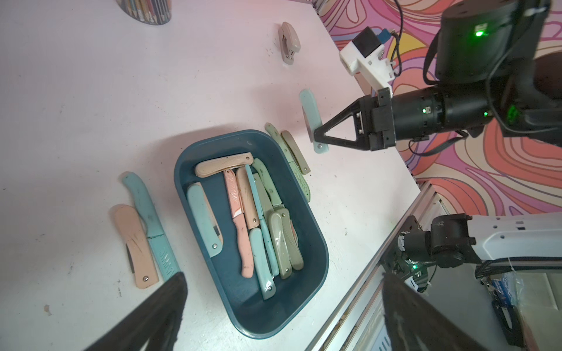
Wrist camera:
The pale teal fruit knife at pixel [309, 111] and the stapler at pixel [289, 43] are 28.7 cm apart.
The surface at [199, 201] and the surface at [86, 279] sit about 13.5 cm from each other.
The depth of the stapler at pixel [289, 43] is 48.6 cm.
